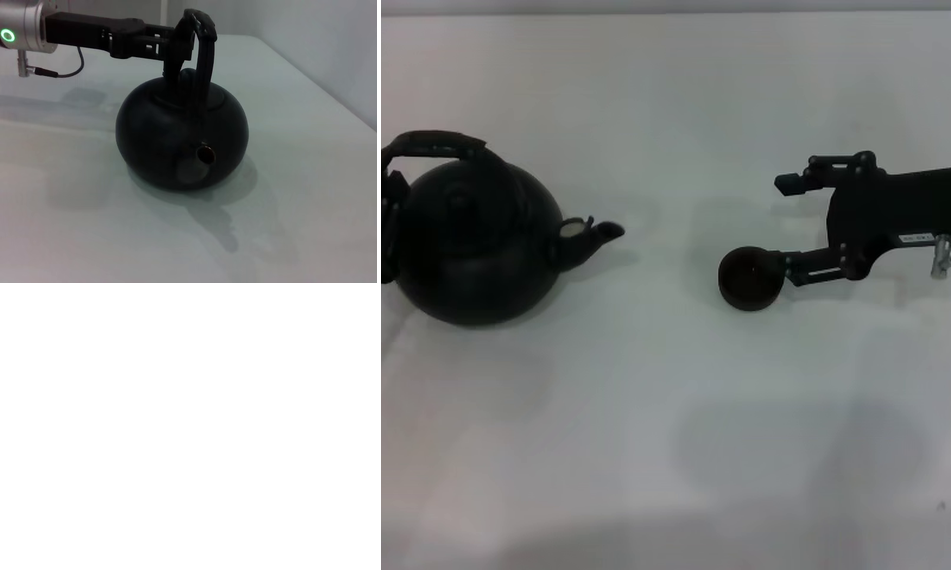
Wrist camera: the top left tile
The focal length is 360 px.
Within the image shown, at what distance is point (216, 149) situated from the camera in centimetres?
30.4

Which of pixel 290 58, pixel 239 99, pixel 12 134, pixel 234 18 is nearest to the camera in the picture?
pixel 12 134

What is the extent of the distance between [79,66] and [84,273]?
0.387m

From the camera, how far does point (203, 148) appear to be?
0.255 m

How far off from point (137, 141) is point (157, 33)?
114 mm

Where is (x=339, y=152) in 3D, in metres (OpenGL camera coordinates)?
(0.177, -0.012, -0.432)

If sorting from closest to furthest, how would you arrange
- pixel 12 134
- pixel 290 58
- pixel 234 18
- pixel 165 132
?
1. pixel 165 132
2. pixel 12 134
3. pixel 290 58
4. pixel 234 18

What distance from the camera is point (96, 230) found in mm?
295

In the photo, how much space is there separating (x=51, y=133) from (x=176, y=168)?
183mm

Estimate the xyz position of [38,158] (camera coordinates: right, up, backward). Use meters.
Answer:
(-0.156, -0.017, -0.363)

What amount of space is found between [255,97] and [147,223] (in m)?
0.298

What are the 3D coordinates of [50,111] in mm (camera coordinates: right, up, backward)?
(-175, 38, -441)

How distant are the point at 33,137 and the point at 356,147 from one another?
1.254ft

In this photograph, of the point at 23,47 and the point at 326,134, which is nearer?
the point at 23,47

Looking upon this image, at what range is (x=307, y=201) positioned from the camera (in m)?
0.351

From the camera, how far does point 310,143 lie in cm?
44.3

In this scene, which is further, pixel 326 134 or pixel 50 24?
pixel 326 134

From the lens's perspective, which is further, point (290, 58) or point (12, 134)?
point (290, 58)

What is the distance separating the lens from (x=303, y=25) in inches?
25.49

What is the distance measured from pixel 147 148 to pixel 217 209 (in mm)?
87

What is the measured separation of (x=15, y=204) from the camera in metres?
0.308

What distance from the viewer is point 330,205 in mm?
350

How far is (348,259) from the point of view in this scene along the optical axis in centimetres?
29.7
